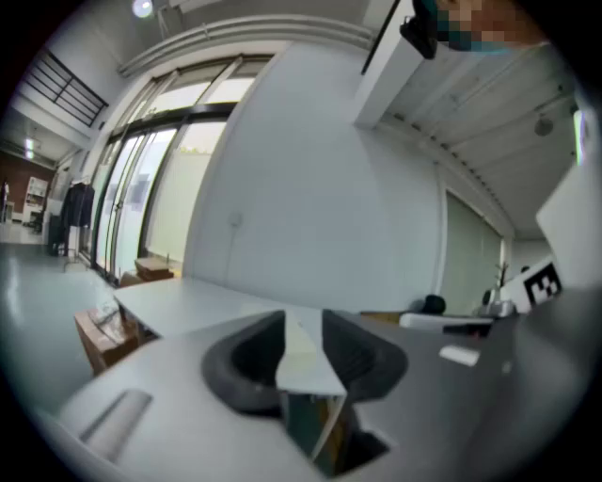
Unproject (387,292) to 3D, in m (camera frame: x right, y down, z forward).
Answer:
(0.727, 0.441, 1.065)

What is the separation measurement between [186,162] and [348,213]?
1897mm

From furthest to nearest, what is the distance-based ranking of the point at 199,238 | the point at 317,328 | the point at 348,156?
the point at 348,156 > the point at 199,238 > the point at 317,328

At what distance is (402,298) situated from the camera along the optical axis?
1081mm

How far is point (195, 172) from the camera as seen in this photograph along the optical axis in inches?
51.01

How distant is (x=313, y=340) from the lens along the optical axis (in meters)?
0.493

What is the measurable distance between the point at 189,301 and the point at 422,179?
2.206m

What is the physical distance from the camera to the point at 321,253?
1028mm

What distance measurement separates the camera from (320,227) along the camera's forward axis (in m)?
1.039

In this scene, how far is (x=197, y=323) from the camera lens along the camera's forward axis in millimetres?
428

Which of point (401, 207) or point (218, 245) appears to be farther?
point (401, 207)

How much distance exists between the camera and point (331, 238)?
3.420 feet

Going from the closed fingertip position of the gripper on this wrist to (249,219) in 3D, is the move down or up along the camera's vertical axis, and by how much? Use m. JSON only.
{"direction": "up", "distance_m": 0.206}

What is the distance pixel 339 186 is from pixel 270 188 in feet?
1.768

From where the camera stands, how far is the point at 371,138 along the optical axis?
1.145 m

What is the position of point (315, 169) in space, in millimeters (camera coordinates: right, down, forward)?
(111, -567, 1064)

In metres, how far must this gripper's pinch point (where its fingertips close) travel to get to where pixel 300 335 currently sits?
0.443

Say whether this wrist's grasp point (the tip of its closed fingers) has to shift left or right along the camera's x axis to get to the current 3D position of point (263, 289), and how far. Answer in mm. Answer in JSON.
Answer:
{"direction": "left", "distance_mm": 280}

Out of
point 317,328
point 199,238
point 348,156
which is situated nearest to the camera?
point 317,328

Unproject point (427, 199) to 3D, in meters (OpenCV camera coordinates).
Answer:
(1.337, -0.443, 1.186)

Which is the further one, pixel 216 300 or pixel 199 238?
pixel 199 238

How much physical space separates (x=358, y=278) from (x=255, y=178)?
111.6 cm

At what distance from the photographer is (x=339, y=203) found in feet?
3.498

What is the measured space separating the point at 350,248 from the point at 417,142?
1628 millimetres

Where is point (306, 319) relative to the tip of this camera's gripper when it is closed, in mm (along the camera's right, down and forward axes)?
(16, 363, 581)

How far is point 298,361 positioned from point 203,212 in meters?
1.127
